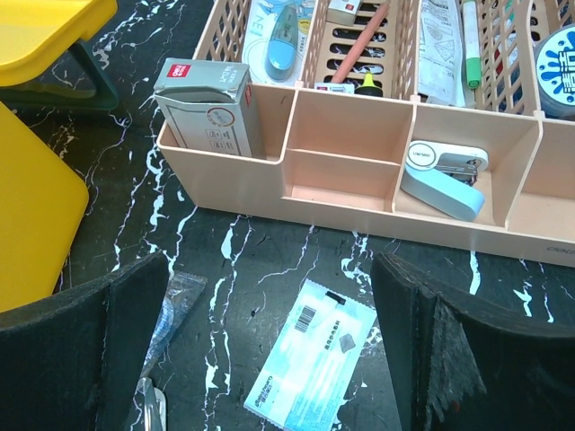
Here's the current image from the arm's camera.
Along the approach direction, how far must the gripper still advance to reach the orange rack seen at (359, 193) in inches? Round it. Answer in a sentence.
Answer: The orange rack seen at (359, 193) is 5 in ahead.
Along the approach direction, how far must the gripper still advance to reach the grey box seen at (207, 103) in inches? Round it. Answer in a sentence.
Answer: The grey box seen at (207, 103) is 4 in ahead.
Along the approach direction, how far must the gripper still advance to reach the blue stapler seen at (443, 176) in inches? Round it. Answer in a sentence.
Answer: The blue stapler seen at (443, 176) is 4 in ahead.
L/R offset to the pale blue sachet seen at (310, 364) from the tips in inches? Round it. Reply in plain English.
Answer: For the pale blue sachet seen at (310, 364): 1 in to the right.
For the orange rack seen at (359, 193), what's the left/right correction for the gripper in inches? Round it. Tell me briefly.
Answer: Best guess: 3 in to the right.
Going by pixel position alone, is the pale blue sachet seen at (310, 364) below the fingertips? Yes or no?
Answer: Yes.
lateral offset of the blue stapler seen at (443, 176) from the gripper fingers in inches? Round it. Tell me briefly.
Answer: Estimate: 5 in to the right.
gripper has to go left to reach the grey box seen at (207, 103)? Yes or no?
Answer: Yes.
